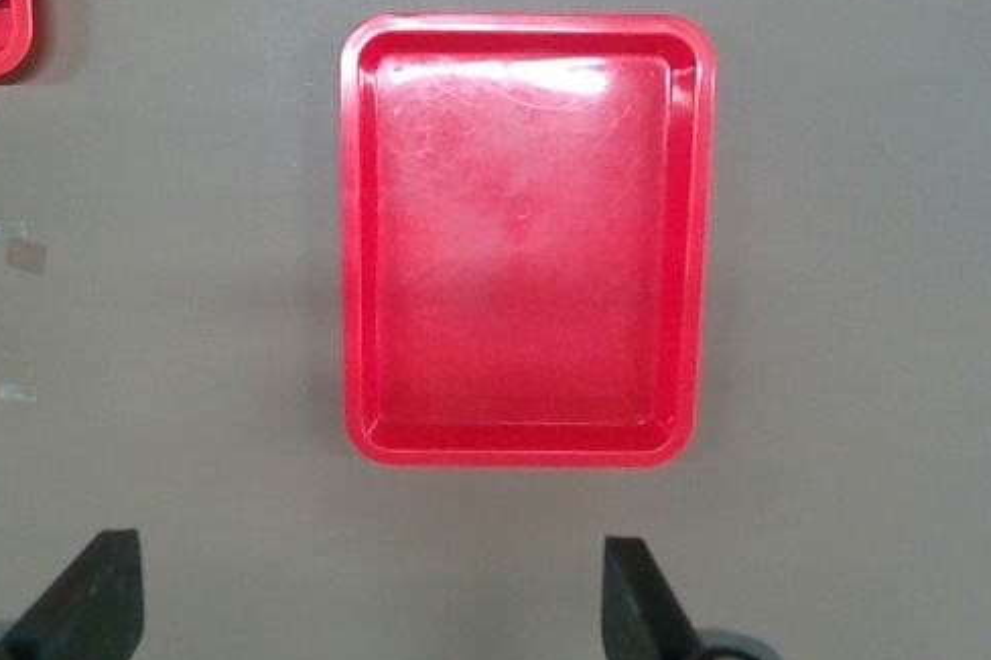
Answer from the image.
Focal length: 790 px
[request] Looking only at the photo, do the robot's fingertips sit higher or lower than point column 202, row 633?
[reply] higher
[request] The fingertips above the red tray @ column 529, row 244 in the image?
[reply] no
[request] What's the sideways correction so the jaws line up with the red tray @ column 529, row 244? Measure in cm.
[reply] 8.9 cm right
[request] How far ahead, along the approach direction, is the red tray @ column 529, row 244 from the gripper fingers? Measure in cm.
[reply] approximately 43.8 cm
